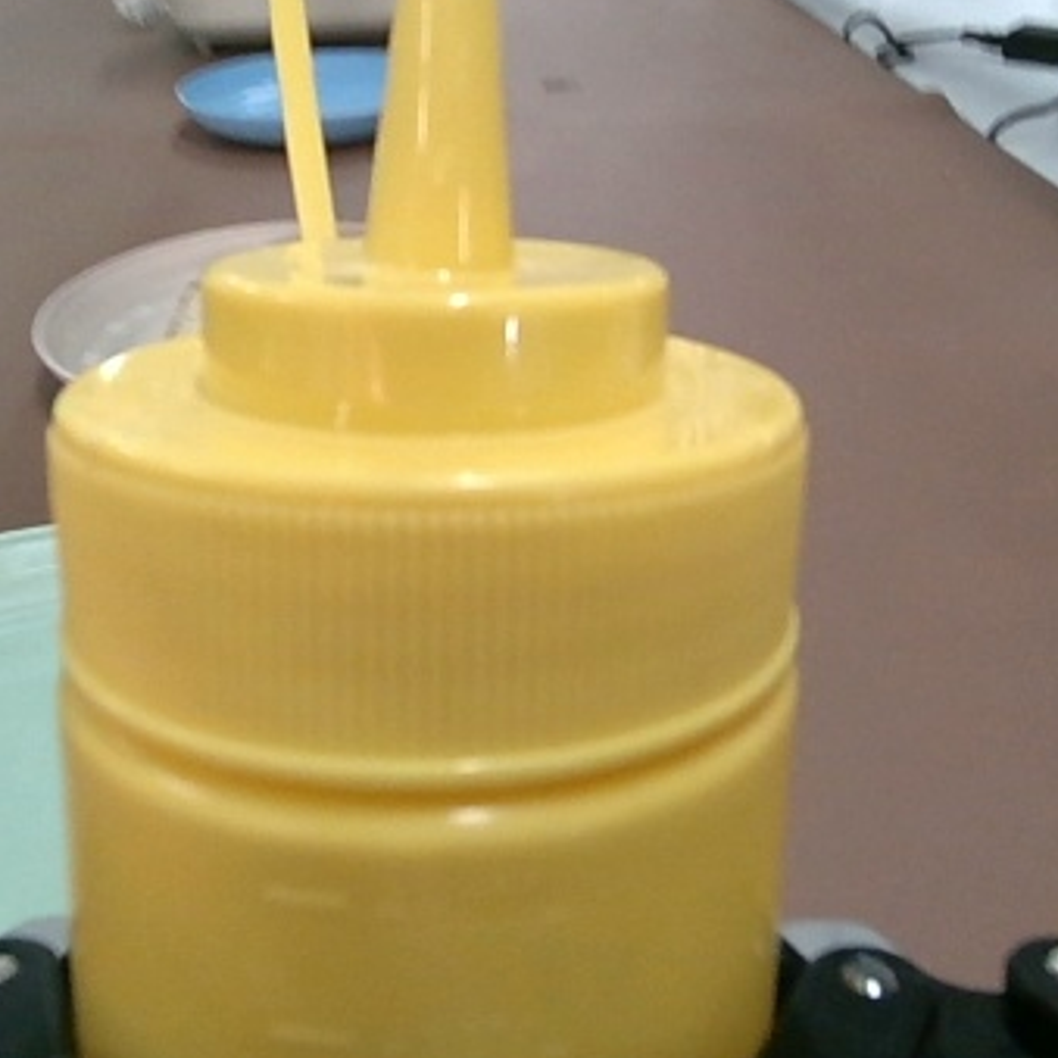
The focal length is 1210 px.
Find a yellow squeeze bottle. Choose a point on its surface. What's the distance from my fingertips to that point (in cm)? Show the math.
Where the fingertips would meet: at (474, 850), depth ≈ 16.4 cm
Yellow squeeze bottle: at (432, 538), depth ≈ 7.3 cm
Forward = object depth − fingertip depth = 7.3 − 16.4 = -9.1 cm
Right of the fingertips ≈ 0.3 cm
Down from the fingertips ≈ -5.2 cm
Total distance = √(forward² + right² + down²) = √((-9.1)² + 0.3² + (-5.2)²) = 10.5 cm
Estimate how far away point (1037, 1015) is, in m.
0.100
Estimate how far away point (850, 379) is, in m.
0.525
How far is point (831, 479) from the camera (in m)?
0.456
